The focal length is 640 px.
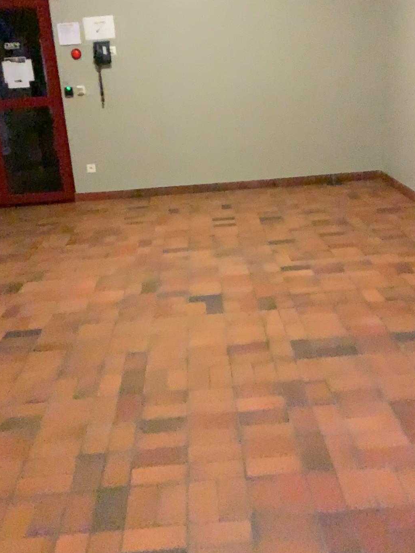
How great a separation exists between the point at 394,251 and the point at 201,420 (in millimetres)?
2312

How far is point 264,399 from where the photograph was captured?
8.95ft

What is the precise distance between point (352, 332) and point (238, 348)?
588 mm

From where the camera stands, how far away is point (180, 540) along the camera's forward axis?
6.54 ft

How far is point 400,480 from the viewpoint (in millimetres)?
2186

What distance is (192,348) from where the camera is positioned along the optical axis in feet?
10.6

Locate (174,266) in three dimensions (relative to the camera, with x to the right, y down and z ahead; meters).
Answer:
(-0.23, -0.07, 4.42)

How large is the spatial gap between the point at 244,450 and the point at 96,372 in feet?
3.13

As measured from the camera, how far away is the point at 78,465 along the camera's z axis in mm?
2387

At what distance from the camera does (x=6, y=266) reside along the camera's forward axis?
4.66m

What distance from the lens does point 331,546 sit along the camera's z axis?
75.8 inches

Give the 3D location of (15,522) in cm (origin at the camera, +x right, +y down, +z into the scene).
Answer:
(-62, 79, 212)

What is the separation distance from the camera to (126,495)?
7.26 feet

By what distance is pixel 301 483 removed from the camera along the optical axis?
220 cm

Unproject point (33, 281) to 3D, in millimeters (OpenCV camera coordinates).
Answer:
(-1180, 34, 4325)

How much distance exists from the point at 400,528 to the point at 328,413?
649mm
